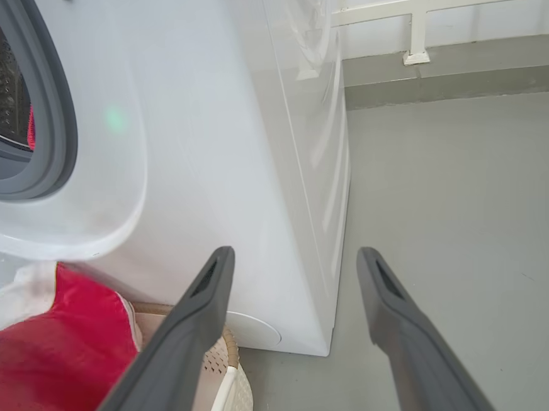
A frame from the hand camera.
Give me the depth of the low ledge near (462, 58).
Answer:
About 925 millimeters.
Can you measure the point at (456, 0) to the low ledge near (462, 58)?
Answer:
About 153 millimeters.
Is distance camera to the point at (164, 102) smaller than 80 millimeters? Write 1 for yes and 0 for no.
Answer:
0
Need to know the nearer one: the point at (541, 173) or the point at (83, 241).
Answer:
The point at (83, 241).
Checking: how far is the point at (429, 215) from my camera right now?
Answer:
About 586 millimeters.
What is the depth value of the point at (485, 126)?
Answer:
About 763 millimeters.
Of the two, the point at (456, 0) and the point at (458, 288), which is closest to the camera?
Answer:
The point at (458, 288).
